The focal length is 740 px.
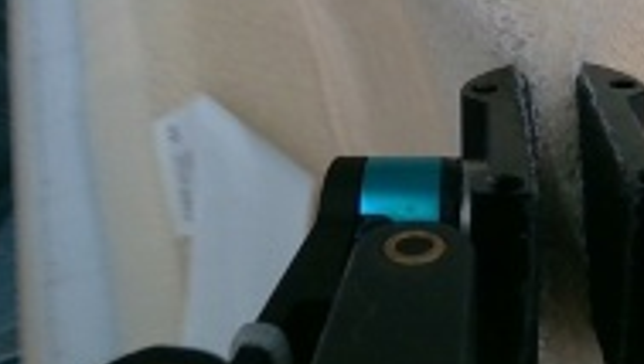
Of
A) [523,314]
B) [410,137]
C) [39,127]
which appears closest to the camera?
[523,314]

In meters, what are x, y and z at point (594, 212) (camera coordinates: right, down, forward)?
(0.035, 0.004, 0.093)

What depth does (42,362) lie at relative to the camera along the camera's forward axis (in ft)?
0.55

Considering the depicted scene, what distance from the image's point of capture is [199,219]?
0.569 ft

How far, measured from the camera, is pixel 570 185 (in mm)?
121

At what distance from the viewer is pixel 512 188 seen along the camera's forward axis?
0.08 metres

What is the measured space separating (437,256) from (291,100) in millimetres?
115

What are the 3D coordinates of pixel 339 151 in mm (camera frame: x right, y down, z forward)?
(4, -7, 173)

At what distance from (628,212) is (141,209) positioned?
0.405 ft

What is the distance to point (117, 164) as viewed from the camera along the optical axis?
0.18m

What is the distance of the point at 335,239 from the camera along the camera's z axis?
0.276ft

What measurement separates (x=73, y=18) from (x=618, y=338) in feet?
0.54

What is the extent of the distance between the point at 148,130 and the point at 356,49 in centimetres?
5.2

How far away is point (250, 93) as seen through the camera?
0.601 ft

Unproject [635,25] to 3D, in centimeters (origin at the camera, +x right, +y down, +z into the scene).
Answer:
(6.8, -3.4, 15.1)

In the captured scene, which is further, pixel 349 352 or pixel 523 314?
pixel 523 314

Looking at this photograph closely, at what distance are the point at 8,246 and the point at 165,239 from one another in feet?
0.41

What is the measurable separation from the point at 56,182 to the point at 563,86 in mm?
118

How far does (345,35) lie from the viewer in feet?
0.59

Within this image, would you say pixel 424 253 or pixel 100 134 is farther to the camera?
pixel 100 134

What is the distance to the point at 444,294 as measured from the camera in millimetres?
65

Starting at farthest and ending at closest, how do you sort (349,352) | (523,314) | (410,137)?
1. (410,137)
2. (523,314)
3. (349,352)

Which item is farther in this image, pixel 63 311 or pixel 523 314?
pixel 63 311
